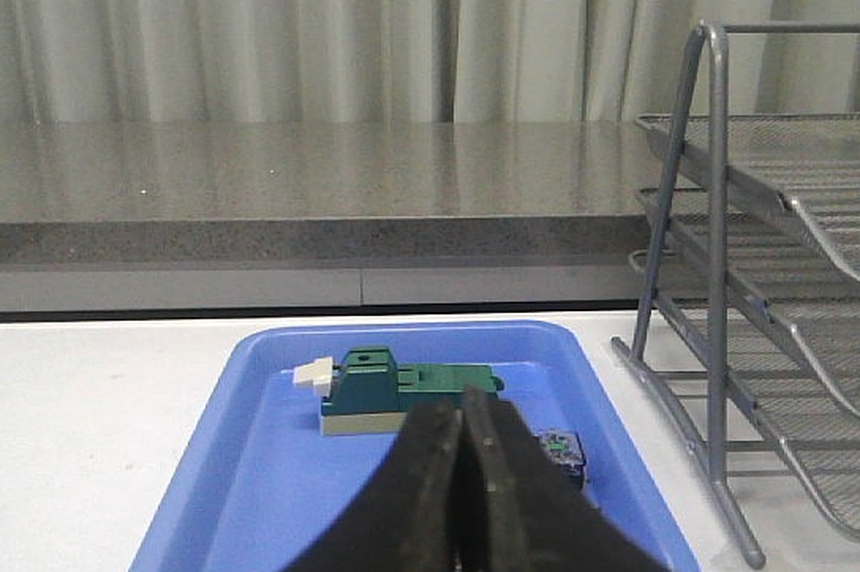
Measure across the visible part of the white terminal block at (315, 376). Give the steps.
True size: about 2.7 cm
Edges: (293, 376), (332, 376)
Size in pixels = 332 - 293 = 39 px
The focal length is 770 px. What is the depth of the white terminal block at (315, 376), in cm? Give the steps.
Depth = focal length * true size / size in pixels = 770 * 2.7 / 39 = 53.3 cm
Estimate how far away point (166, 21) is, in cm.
124.1
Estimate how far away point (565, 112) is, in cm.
133.3
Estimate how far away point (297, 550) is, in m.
0.41
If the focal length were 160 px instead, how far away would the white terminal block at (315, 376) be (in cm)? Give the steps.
Depth = focal length * true size / size in pixels = 160 * 2.7 / 39 = 11.1 cm
